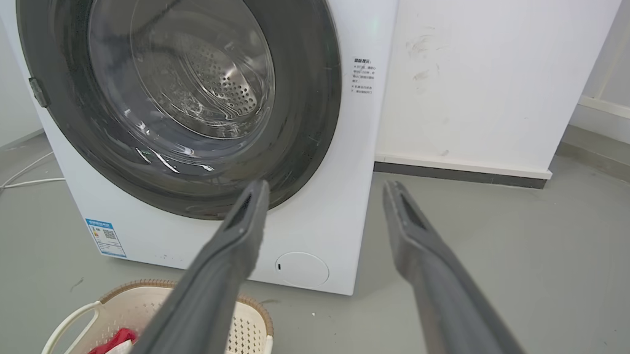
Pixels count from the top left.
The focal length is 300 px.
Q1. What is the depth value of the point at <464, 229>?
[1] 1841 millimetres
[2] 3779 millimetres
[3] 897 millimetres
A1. 3

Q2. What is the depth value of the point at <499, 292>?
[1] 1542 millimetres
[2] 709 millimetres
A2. 2

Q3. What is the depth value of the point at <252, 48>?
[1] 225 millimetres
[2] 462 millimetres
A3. 2

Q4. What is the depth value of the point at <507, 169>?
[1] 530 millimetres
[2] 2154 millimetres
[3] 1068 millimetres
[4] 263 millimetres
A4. 3

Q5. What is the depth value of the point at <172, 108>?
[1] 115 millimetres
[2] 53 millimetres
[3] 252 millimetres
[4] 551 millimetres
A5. 4

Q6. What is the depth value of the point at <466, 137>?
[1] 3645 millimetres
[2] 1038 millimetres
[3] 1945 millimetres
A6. 2

